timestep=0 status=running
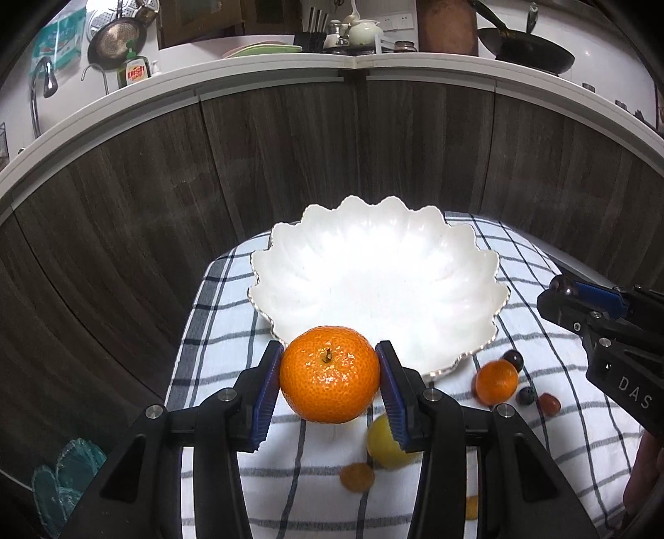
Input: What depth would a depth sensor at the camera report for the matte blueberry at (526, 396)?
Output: 17.5 centimeters
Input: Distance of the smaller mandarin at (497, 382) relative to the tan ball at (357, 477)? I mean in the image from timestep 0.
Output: 14.4 centimeters
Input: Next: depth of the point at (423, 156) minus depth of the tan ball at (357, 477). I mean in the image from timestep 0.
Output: 41.8 centimeters
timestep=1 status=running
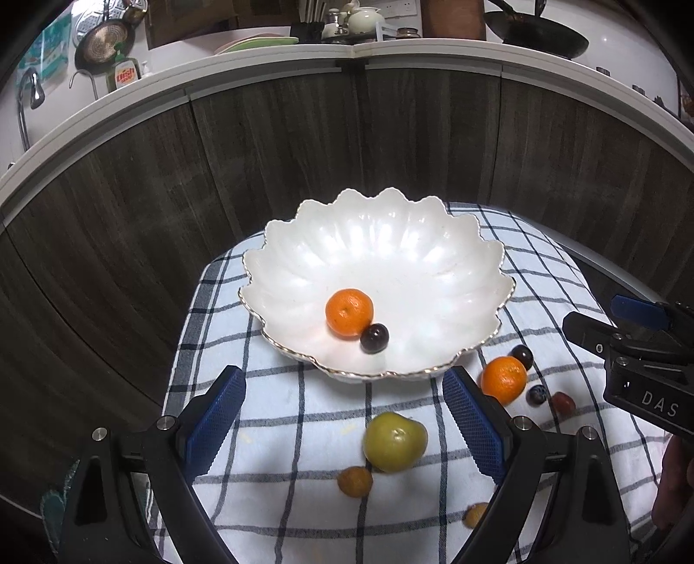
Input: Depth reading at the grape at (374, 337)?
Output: 23.8 centimeters
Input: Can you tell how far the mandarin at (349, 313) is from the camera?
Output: 24.5 centimeters
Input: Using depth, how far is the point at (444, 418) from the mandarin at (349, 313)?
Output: 12.9 centimeters
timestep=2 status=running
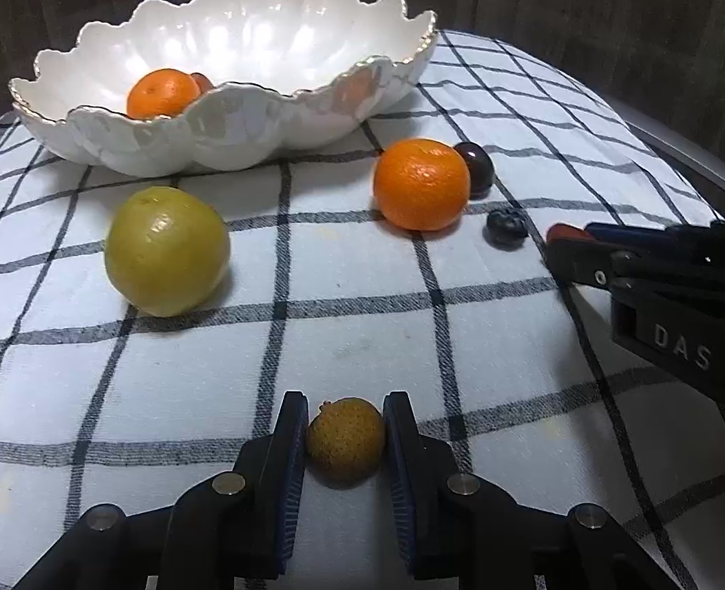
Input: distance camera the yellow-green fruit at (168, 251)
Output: 12.7 centimeters
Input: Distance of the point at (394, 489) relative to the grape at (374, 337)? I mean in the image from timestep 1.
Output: 13.5 centimeters
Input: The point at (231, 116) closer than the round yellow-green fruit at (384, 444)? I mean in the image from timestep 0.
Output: no
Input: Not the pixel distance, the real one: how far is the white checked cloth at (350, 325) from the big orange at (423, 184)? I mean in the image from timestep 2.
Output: 6.6 centimeters
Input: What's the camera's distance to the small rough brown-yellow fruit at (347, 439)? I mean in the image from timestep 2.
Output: 10.4 centimeters
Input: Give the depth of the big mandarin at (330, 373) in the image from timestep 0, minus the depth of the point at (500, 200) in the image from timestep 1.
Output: -42.2 centimeters
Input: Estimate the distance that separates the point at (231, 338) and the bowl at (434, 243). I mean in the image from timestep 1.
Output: 28.1 centimeters
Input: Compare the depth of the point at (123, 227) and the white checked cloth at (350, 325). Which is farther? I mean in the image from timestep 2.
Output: the white checked cloth at (350, 325)
